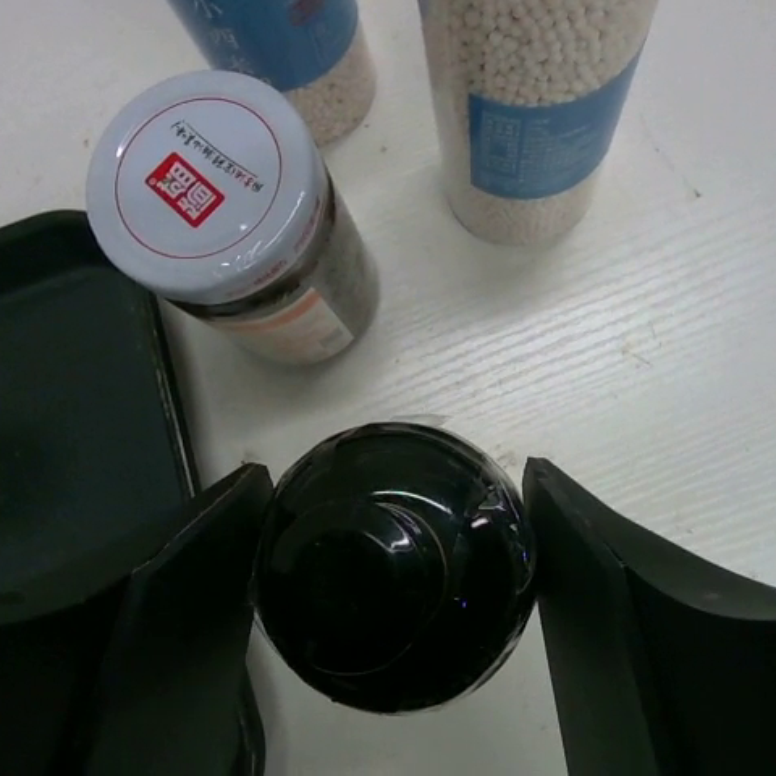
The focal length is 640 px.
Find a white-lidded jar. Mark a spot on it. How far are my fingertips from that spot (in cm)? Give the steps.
Where the fingertips would meet: pixel (397, 476), depth ≈ 14.9 cm
White-lidded jar: pixel (212, 202), depth ≈ 15.9 cm
Ahead = object depth − fingertip depth = 15.9 − 14.9 = 1.0 cm
Right of the fingertips ≈ -4.7 cm
Down from the fingertips ≈ -6.7 cm
Straight-line distance = √(ahead² + right² + down²) = √(1.0² + (-4.7)² + (-6.7)²) = 8.2 cm
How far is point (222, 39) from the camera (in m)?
0.199
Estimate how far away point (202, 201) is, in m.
0.159
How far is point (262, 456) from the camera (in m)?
0.244
